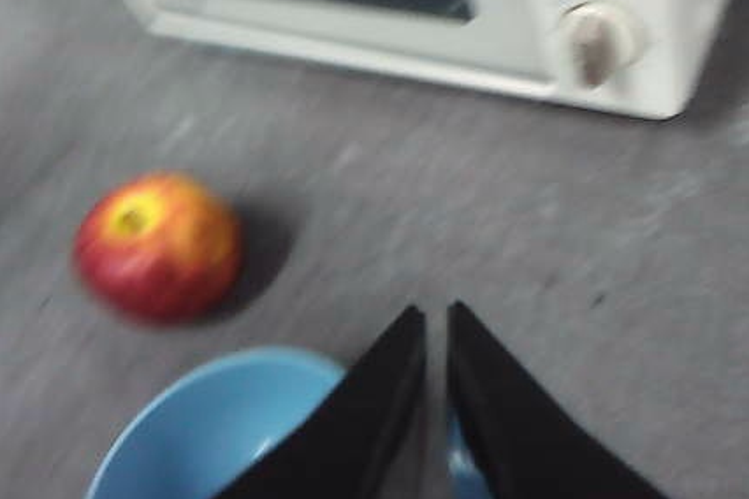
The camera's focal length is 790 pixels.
Measured only along the gripper's pointing direction, how far away from the fingertips is the apple?
Answer: 219 millimeters
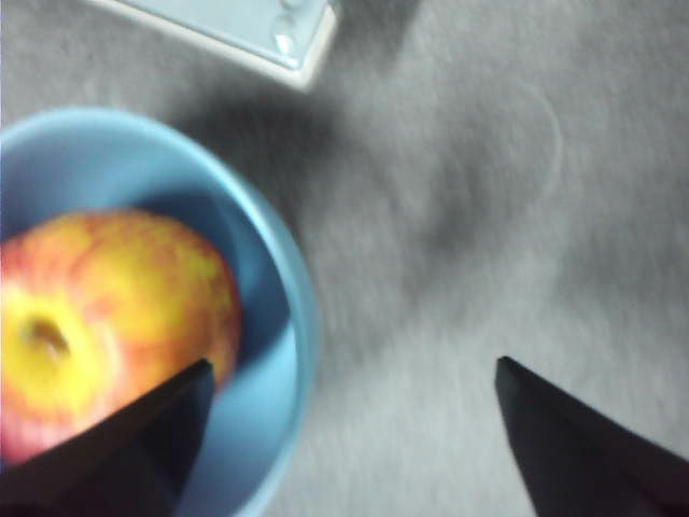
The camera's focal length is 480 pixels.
Measured only along the gripper's pointing direction, how far away from the fingertips is the blue bowl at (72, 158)?
Answer: 42 millimeters
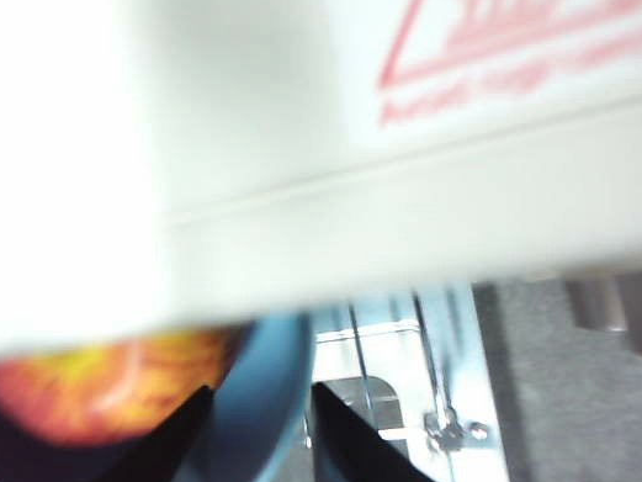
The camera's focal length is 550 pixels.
Measured only along the gripper's pointing direction, how far away from the fingertips is the apple?
Answer: 10 millimeters
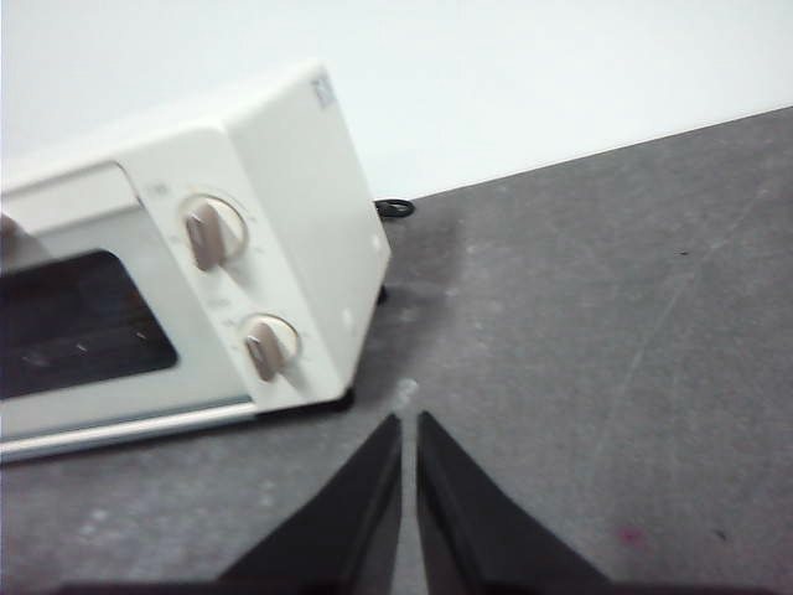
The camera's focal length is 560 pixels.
Measured only along the gripper's pointing direction, how far away from the fingertips is the cream Toshiba oven?
Answer: 175 millimeters
